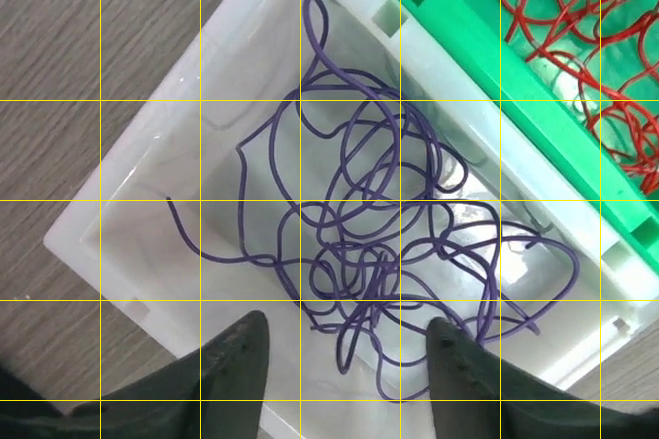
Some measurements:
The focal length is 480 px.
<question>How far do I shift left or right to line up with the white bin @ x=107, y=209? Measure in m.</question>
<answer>0.071 metres left</answer>
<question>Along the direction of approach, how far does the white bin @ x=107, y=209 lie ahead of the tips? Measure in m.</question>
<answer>around 0.021 metres</answer>
